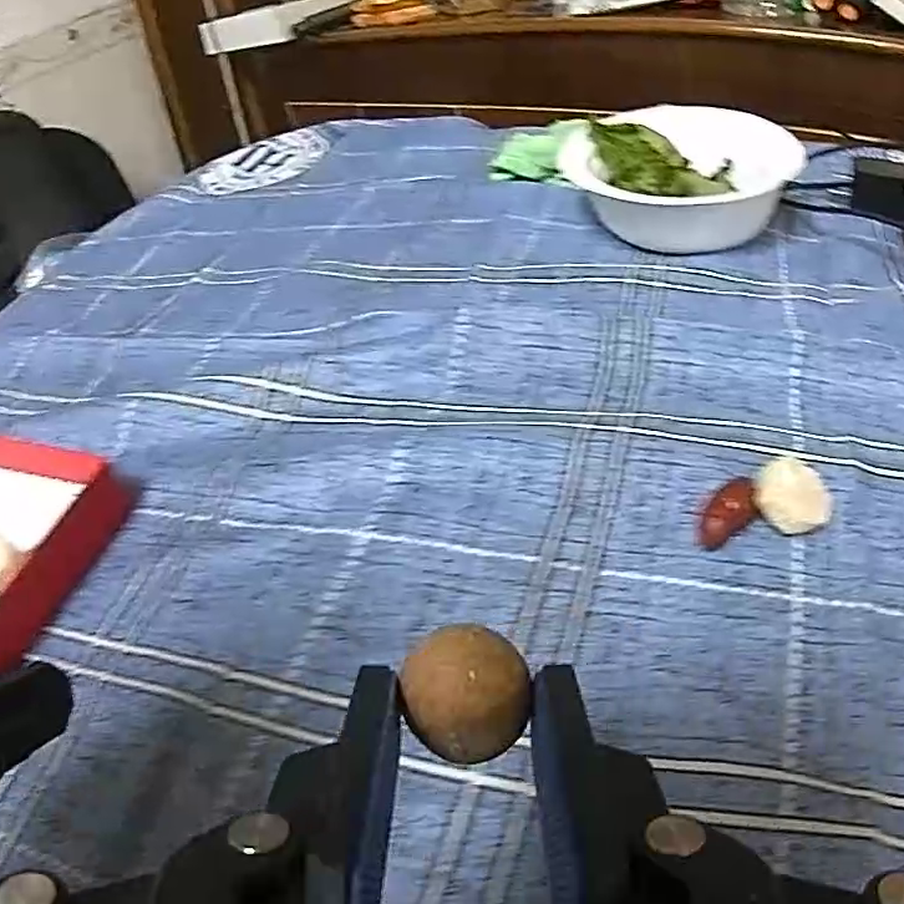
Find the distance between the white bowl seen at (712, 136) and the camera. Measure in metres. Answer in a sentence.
The distance from the camera to the white bowl seen at (712, 136) is 0.440 metres.

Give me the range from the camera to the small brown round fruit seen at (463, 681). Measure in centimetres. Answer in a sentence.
In this image, the depth of the small brown round fruit seen at (463, 681) is roughly 11.2 centimetres.

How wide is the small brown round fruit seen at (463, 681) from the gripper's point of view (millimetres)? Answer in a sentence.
In reality, the small brown round fruit seen at (463, 681) is 21 millimetres wide.

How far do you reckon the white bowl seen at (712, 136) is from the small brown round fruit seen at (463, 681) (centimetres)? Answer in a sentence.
Going straight from the white bowl seen at (712, 136) to the small brown round fruit seen at (463, 681) covers 45.2 centimetres.

